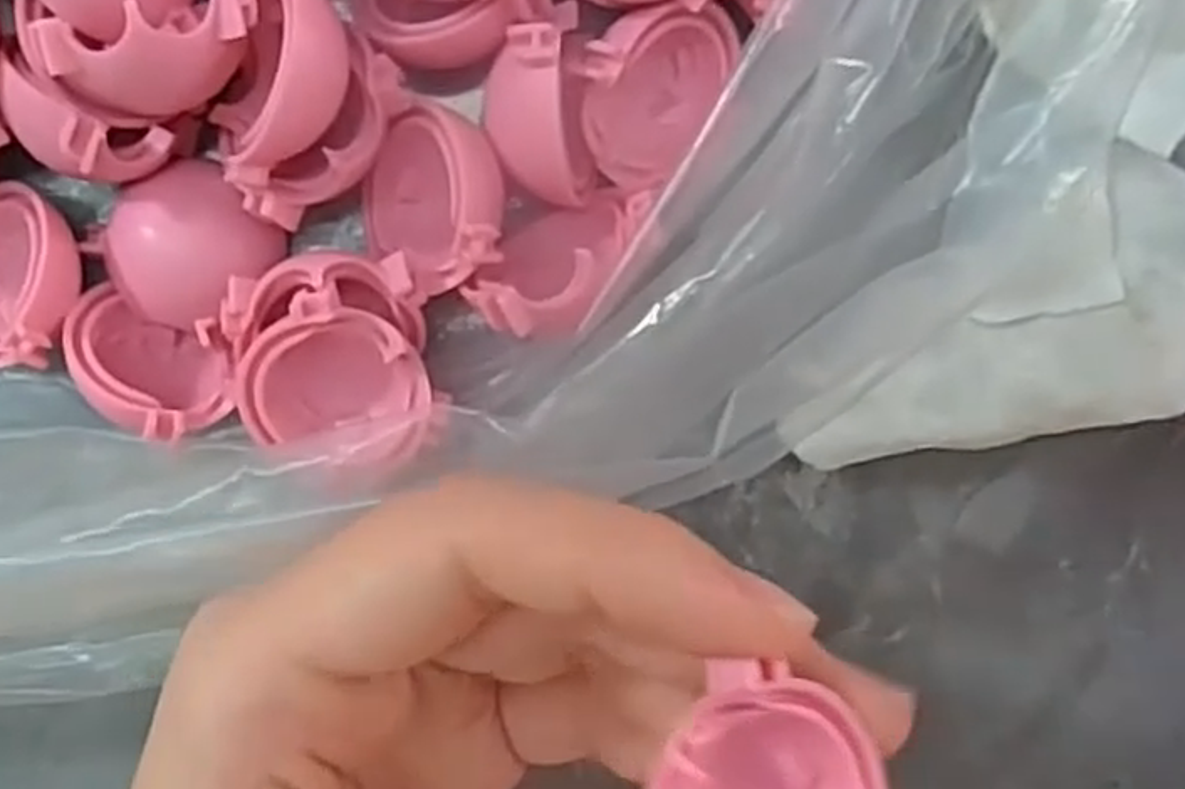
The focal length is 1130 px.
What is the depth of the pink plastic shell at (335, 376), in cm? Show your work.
Endpoints: (235, 385), (431, 385)
Real size: about 3.0 cm
Size in pixels = 431 - 235 = 196 px
Distance from the camera = focal length * real size / size in pixels = 1130 * 3.0 / 196 = 17.3 cm
